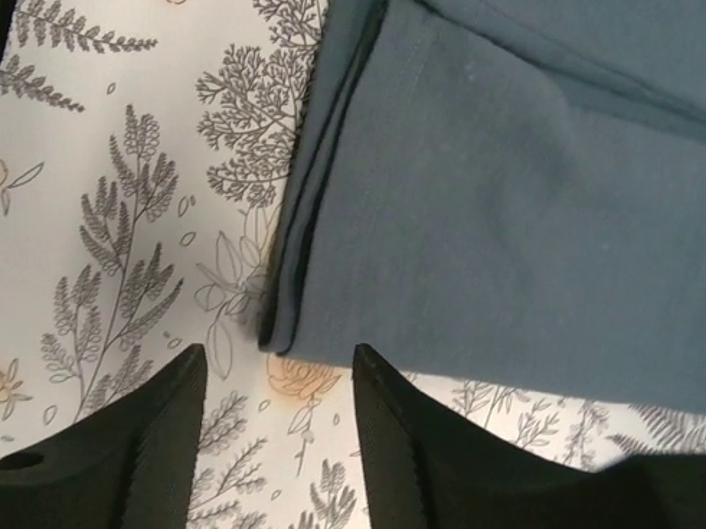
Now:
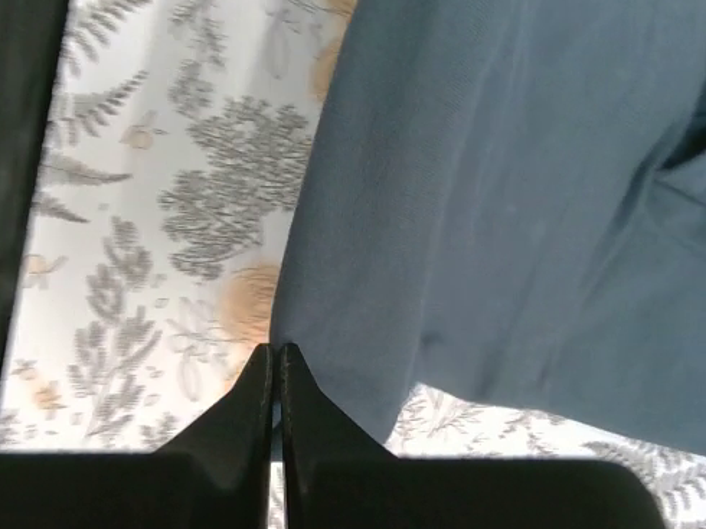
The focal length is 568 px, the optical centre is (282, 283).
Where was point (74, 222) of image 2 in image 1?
[62, 109]
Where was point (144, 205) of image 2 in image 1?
[174, 91]
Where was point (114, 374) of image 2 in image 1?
[113, 344]
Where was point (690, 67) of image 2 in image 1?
out of view
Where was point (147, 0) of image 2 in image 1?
out of view
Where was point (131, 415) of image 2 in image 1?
hidden
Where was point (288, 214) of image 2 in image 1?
hidden
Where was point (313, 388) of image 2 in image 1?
on the gripper
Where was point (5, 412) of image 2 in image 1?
out of view
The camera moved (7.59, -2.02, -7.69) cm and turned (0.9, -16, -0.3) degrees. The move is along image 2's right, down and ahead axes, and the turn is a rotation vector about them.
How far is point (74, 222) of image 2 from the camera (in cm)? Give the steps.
Match in image 1: (62, 109)
Lens distortion: small
Without the rotation = (62, 109) rotated by (-0.9, 16, 0.3) degrees = (232, 129)
Shift in x = 232 − 74 = 158 px
Pixels from centre = 232 − 282 = -50 px
Depth = (focal length × move right − pixels from centre × move ahead) ÷ shift = (568 × 7.59 − (-50) × (-7.69)) ÷ 158 = (4311.12 − 384.5) ÷ 158 = 3926.62 ÷ 158 = 24.9 cm
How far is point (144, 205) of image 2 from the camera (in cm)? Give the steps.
Match in image 1: (174, 91)
Lens distortion: small
Without the rotation = (174, 91) rotated by (-0.9, 16, 0.3) degrees = (335, 103)
Shift in x = 335 − 144 = 191 px
Pixels from centre = 335 − 282 = 53 px
Depth = (focal length × move right − pixels from centre × move ahead) ÷ shift = (568 × 7.59 − 53 × (-7.69)) ÷ 191 = (4311.12 − (-407.57)) ÷ 191 = 4718.69 ÷ 191 = 24.7 cm
